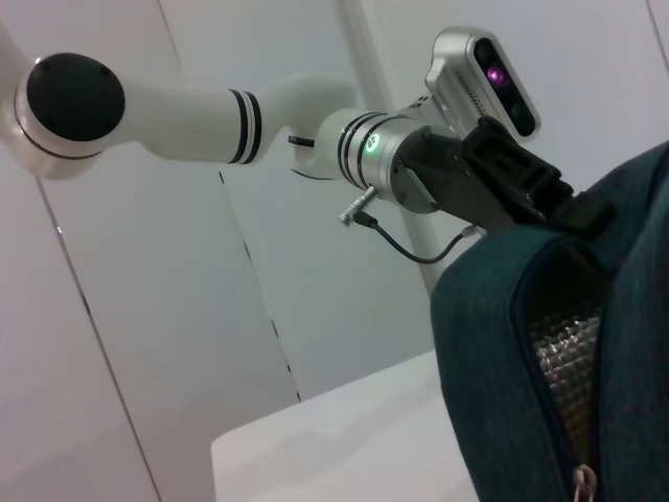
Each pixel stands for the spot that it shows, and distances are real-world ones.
Question: Tell me how far it is between the point at <30, 75> and the point at <191, 272>.
Answer: 105 cm.

Question: In terms of distance to the camera, which is greater: the point at <141, 284> or the point at <30, 75>?
Answer: The point at <141, 284>.

Question: The point at <429, 456> is it farther from camera than the point at <233, 238>?
Answer: No.

Question: is the camera less than 300 cm away from the point at <139, 441>
Answer: Yes.

Question: Quick one: depth of the point at <638, 76>?
Answer: 69 cm.

Question: What's the distance from my viewpoint to the point at <191, 272>?
Answer: 145 cm.

